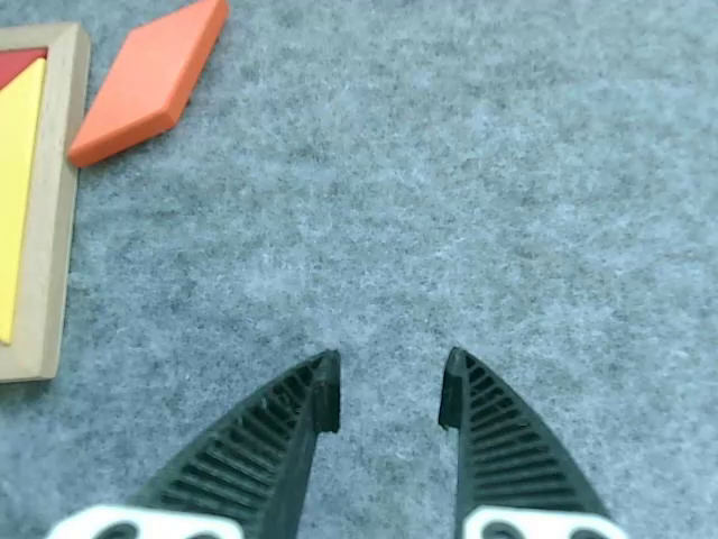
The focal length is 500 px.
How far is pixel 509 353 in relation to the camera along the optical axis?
0.145m

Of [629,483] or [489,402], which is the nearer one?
[489,402]

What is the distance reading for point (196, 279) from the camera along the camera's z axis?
0.510ft

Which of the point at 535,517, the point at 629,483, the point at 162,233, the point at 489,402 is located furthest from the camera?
the point at 162,233

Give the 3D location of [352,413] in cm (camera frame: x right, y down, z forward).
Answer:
(-0.6, 4.1, 14.3)

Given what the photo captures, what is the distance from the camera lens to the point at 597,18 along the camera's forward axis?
6.81 inches

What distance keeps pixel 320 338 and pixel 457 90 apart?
0.305 feet

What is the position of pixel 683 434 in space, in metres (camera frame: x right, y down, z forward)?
(0.084, 0.044, 0.137)

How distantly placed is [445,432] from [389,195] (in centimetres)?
7.3

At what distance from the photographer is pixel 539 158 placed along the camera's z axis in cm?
16.0

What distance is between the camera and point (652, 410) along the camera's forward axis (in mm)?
139

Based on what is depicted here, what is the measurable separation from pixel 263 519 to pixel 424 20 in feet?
0.534

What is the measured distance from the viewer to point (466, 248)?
0.504ft

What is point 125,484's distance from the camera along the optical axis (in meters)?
0.141

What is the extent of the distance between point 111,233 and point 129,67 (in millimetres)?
55

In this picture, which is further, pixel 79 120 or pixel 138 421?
pixel 79 120

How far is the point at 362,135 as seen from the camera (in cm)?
16.6
